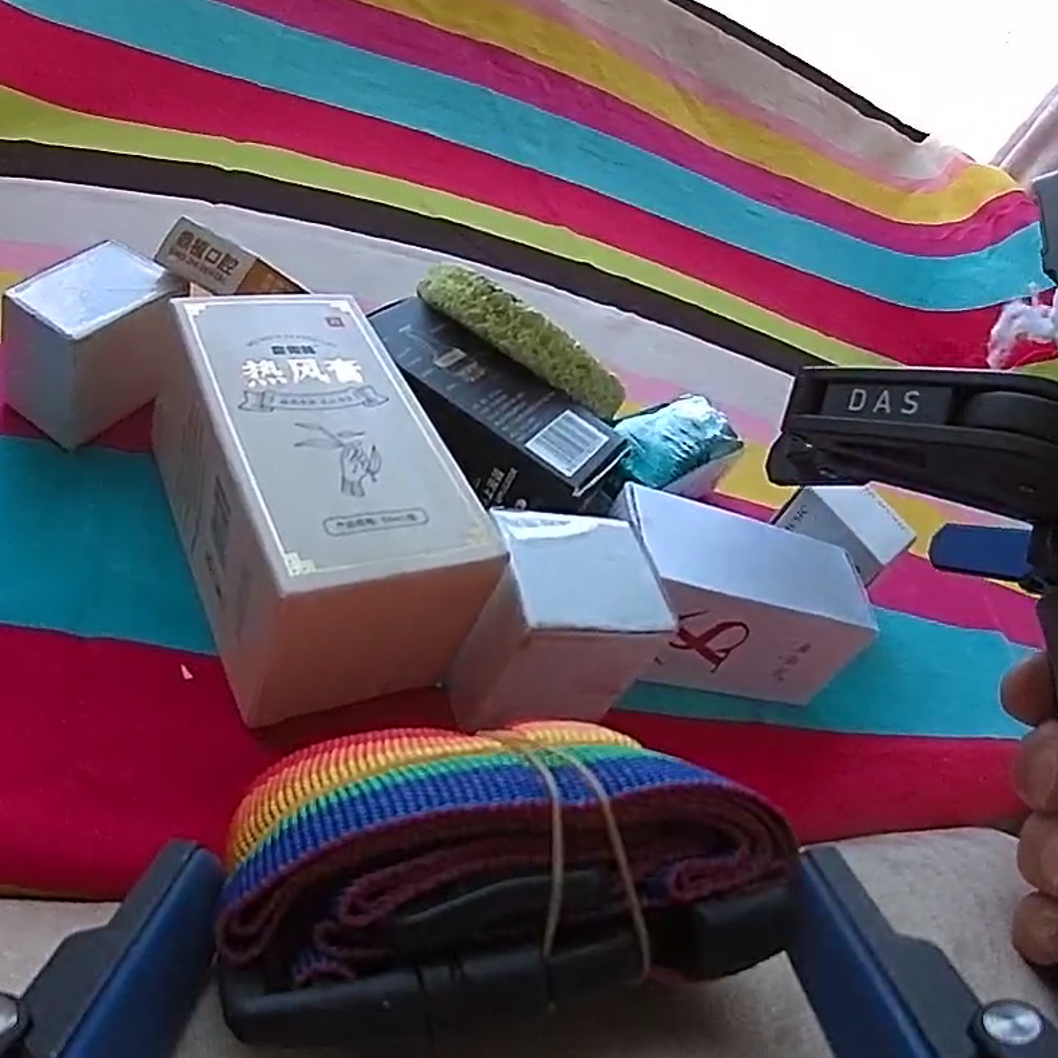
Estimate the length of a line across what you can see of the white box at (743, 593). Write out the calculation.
Real span ≈ 5.2 cm
Opposite edges: (727, 695), (756, 521)
Span in the image = sqrt((756 - 727)^2 + (695 - 521)^2) = 176 px
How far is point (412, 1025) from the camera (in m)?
0.09
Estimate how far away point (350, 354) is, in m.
0.19
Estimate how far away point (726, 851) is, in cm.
11.1
